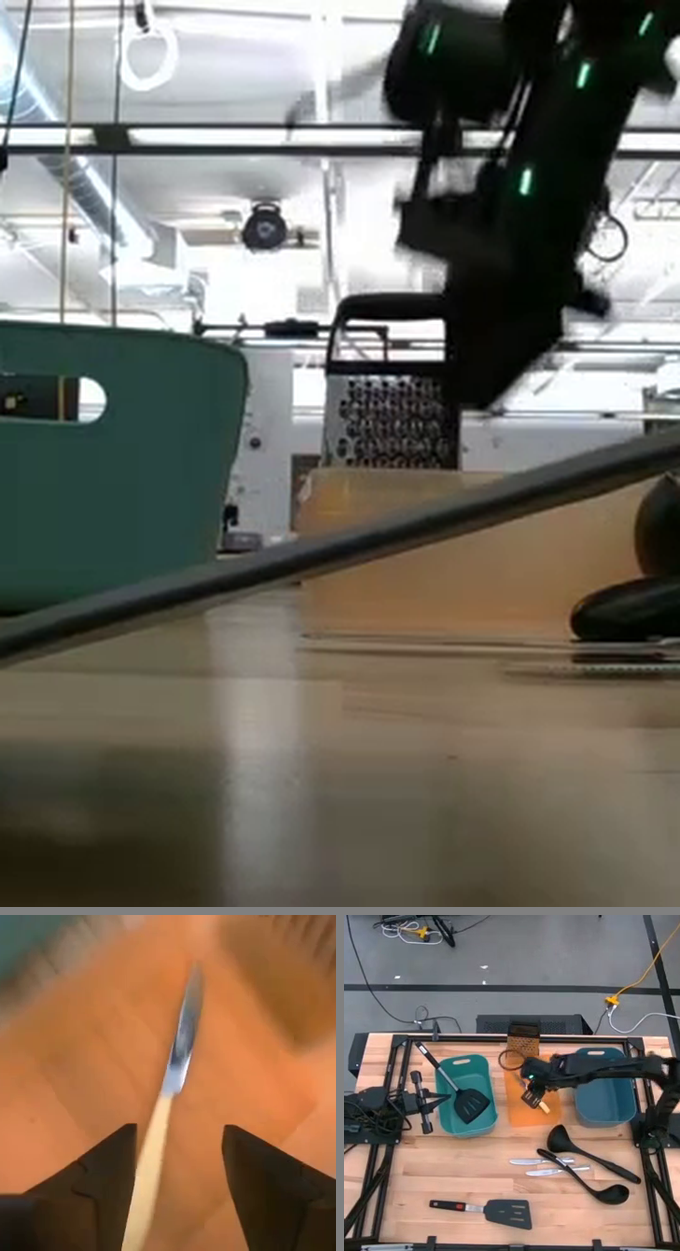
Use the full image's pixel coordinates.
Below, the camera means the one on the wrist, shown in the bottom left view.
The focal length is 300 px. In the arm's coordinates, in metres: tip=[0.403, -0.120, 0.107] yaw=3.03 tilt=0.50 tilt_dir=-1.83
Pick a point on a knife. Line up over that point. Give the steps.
Knife: pixel (178, 1055)
Where the gripper would land: (158, 1131)
Offset right in the picture ≈ 0.016 m
Offset up in the picture ≈ 0.058 m
Picture right, in the arm's axes = (cos(yaw), sin(yaw)) = (cos(3.03), sin(3.03)) = (-0.994, 0.111)
Picture up, in the arm's axes = (-sin(yaw), cos(yaw)) = (-0.111, -0.994)
Move = offset right × picture right + offset up × picture up = 0.016 × (-0.994, 0.111) + 0.058 × (-0.111, -0.994) = (-0.022, -0.056) m
Goal = tip + move = (0.403, -0.120) + (-0.022, -0.056) = (0.381, -0.176) m
Length of the move = √((-0.022)² + (-0.056)²) = 0.060 m
Lined up to begin with (within 0.02 m)? 0.060 ≥ 0.02, so no
